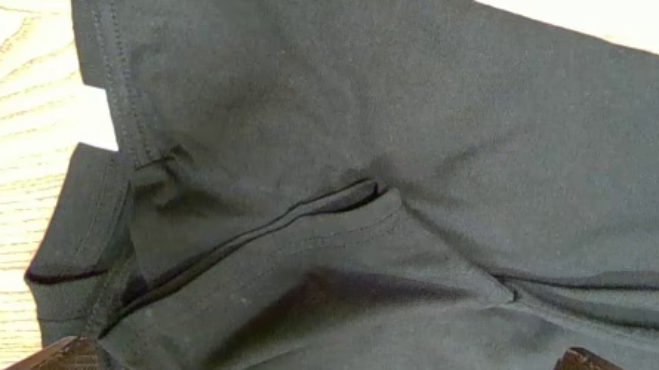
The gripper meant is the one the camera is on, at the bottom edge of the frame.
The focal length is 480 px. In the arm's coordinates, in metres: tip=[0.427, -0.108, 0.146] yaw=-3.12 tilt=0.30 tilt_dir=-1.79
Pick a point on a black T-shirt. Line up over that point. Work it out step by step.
Black T-shirt: pixel (425, 191)
Spot straight below the gripper: (304, 211)
Error right in the image: about 0.062 m
Error up in the image: about 0.011 m
Image right, in the arm's axes = (cos(yaw), sin(yaw)) = (cos(-3.12), sin(-3.12)) = (-1.000, -0.022)
Image up, in the arm's axes = (-sin(yaw), cos(yaw)) = (0.022, -1.000)
Move = error right * image right + error up * image up = 0.062 * (-1.000, -0.022) + 0.011 * (0.022, -1.000) = (-0.062, -0.012) m
Goal = tip + move = (0.427, -0.108) + (-0.062, -0.012) = (0.365, -0.120) m
Distance to move = sqrt((-0.062)^2 + (-0.012)^2) = 0.063 m
Lined up before the move (within 0.02 m)? 0.063 >= 0.02, so no
